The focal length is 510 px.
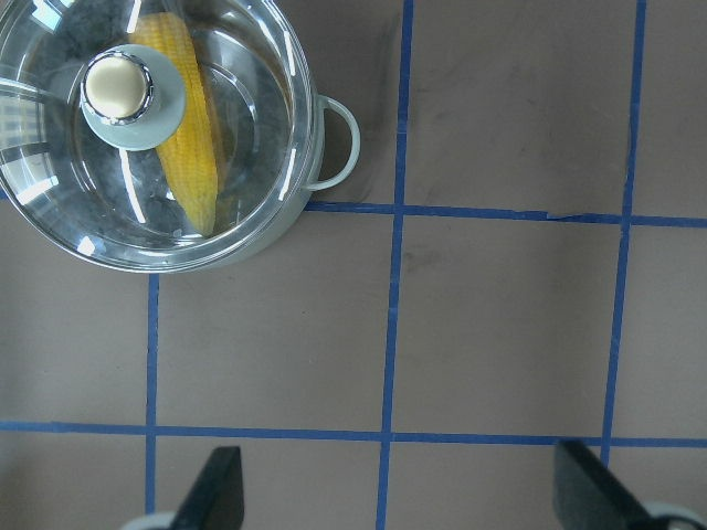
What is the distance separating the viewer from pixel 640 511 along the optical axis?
4.35 inches

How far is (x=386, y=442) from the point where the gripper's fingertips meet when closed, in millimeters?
398

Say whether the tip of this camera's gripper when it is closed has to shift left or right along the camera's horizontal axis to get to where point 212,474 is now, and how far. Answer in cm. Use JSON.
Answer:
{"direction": "left", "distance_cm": 4.7}

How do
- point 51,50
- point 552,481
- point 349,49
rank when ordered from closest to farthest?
point 51,50 < point 349,49 < point 552,481

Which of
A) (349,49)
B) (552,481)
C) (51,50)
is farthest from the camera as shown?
(552,481)

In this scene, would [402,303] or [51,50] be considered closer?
[51,50]

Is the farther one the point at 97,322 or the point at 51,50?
the point at 97,322

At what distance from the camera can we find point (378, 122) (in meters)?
0.51

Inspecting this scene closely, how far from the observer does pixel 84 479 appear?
20.75 inches

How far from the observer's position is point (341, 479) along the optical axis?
1.762 ft

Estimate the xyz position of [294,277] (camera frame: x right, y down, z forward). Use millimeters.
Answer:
(-67, 16, 518)

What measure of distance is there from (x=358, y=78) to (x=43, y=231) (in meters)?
0.31

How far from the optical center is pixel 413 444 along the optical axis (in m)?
0.54

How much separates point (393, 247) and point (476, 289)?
9.6 centimetres

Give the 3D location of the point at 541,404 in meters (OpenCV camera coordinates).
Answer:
(0.192, 0.151, 0.538)

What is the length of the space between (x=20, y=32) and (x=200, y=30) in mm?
130

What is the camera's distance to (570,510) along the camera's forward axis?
0.439 feet

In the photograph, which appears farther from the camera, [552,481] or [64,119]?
[552,481]

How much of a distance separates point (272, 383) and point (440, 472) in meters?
0.20

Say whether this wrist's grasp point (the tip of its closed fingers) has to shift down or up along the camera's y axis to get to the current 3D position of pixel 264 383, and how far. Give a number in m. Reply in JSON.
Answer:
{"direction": "down", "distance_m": 0.066}

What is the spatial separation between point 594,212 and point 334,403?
333 mm

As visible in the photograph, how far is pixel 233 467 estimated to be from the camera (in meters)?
0.13

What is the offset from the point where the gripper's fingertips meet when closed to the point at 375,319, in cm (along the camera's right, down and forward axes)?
(0.4, 0.0, 36.5)

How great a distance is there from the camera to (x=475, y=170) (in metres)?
0.52

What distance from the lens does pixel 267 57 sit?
1.330 ft

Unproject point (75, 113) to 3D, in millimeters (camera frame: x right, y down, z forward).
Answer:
(-234, -122, 418)

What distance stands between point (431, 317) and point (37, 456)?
43.2cm
